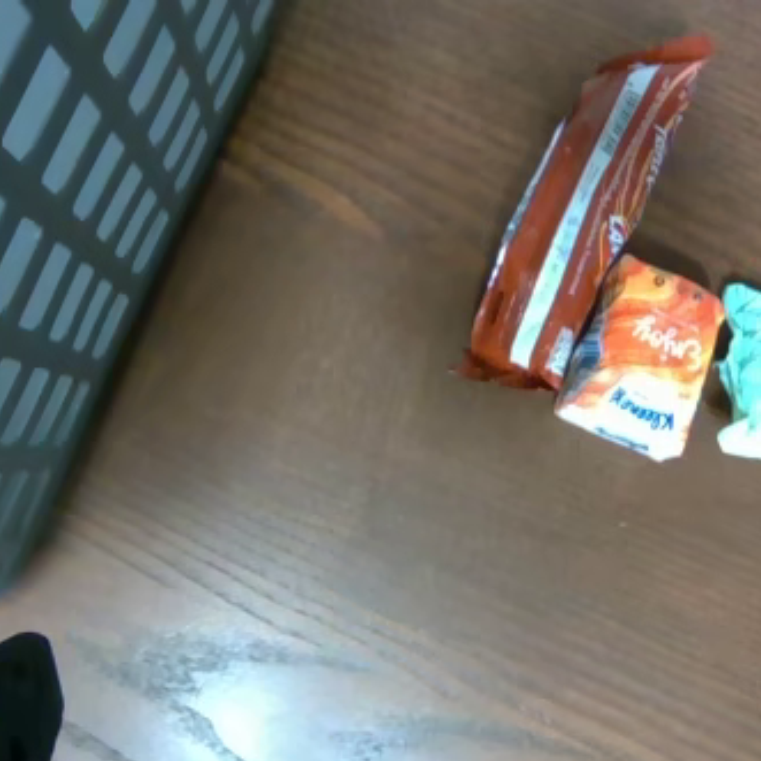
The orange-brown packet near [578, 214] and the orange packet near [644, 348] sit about 6.2 centimeters from each other.
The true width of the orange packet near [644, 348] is 5.2 centimeters.
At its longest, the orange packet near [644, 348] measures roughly 7.3 centimeters.
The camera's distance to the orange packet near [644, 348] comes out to 30.5 centimeters.
